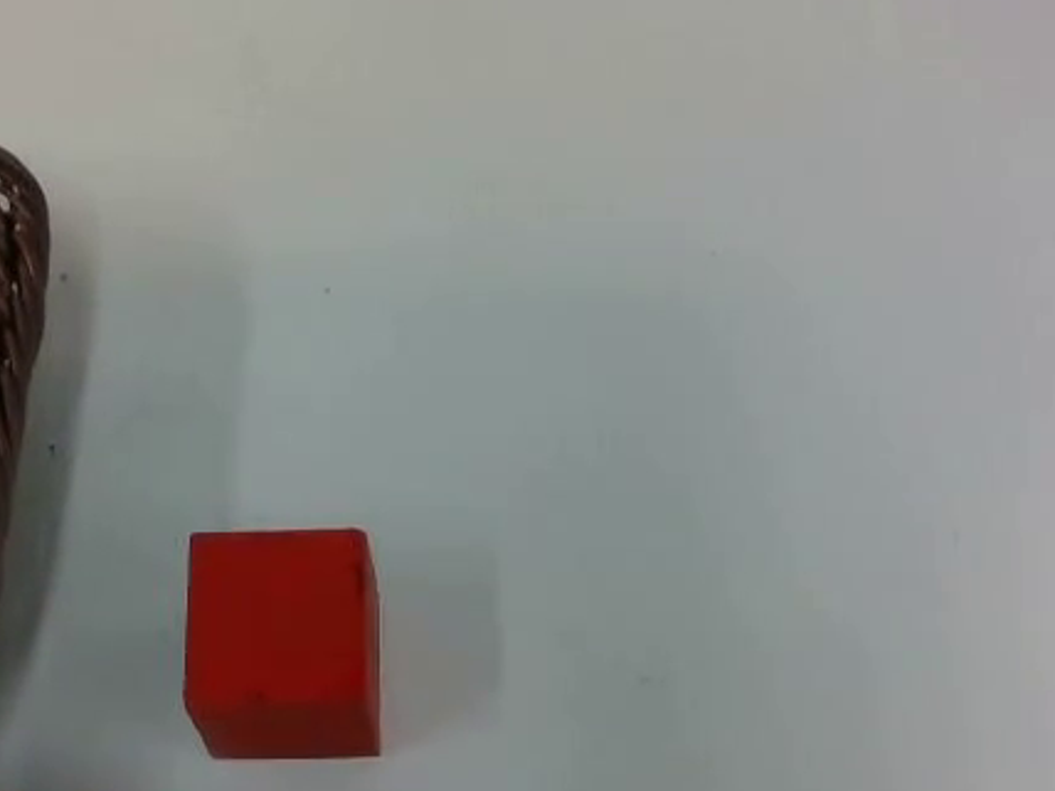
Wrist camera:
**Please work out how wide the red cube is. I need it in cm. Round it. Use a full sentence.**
A grasp on the red cube requires a jaw opening of about 5 centimeters.

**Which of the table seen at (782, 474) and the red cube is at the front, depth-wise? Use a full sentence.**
In the depth comparison of the table and the red cube, the closer one is the red cube.

